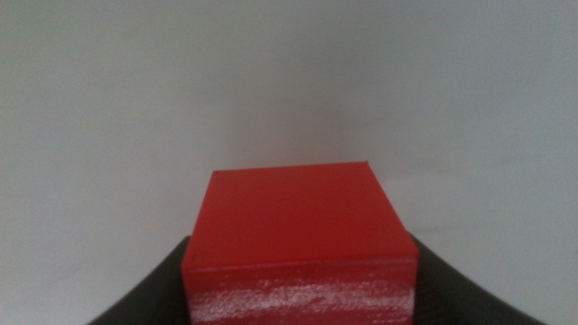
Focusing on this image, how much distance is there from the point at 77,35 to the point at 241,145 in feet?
0.217

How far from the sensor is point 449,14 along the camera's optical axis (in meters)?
0.157

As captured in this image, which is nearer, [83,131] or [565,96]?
[83,131]

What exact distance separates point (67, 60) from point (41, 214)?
5.9cm

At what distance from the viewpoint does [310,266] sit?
0.084 metres

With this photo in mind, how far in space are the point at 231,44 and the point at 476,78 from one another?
96 mm

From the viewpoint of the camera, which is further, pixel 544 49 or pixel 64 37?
pixel 544 49

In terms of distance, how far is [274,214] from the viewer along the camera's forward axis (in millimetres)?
102

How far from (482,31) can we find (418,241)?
9.3 cm

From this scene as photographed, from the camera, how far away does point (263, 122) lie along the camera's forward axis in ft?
0.503

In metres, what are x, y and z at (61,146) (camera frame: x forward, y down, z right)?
(0.147, -0.006, -0.081)

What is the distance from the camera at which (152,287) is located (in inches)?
3.49

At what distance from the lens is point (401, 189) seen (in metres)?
0.173

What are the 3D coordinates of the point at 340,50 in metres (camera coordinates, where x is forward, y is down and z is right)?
(0.152, -0.042, 0.019)

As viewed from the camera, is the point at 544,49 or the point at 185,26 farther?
the point at 544,49

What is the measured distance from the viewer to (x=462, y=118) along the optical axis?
16.7 cm

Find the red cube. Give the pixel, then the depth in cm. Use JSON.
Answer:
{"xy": [298, 236], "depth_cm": 9.3}

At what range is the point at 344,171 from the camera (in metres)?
0.130
